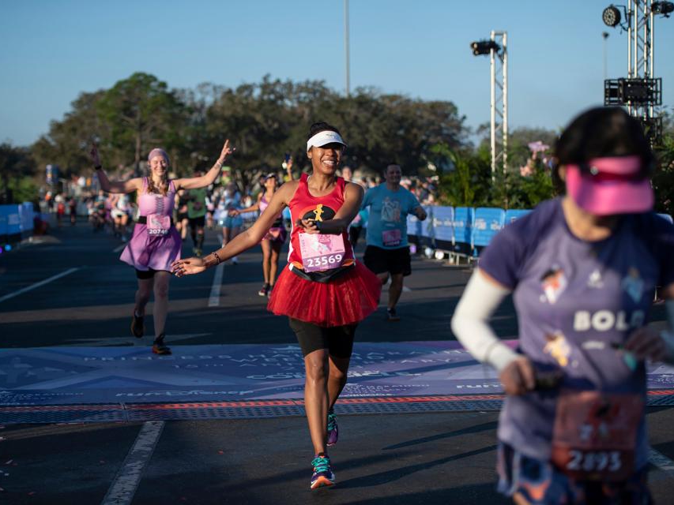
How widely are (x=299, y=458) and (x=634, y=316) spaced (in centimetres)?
350

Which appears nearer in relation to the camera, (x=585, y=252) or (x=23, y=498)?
(x=585, y=252)

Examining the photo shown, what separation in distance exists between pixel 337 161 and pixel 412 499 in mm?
1943

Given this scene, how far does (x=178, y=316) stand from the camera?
13210 mm

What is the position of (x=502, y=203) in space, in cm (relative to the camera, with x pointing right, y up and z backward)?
(386, 115, -2404)

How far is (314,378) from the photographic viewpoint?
18.3ft

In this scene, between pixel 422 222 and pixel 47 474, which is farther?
pixel 422 222

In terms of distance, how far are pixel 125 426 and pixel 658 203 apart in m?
11.8

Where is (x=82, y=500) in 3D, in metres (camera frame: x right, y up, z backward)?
(-1.30, -1.27, -5.26)

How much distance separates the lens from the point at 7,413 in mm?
7377

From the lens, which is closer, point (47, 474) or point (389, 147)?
point (47, 474)

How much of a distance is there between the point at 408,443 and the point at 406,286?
1113 centimetres

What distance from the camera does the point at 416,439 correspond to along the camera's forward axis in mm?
6632

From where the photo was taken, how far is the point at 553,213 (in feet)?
10.2

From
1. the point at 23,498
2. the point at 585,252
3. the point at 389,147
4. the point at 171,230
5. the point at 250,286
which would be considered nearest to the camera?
the point at 585,252

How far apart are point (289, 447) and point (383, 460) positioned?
0.66m

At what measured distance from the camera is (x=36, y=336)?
37.3ft

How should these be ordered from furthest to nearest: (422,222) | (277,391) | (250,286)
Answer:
(422,222) > (250,286) > (277,391)

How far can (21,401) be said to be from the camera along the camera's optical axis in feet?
25.6

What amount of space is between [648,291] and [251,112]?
7308cm

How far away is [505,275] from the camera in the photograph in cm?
308

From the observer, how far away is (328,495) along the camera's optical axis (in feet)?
17.7

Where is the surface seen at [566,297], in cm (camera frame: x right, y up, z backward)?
(66, -13, -299)
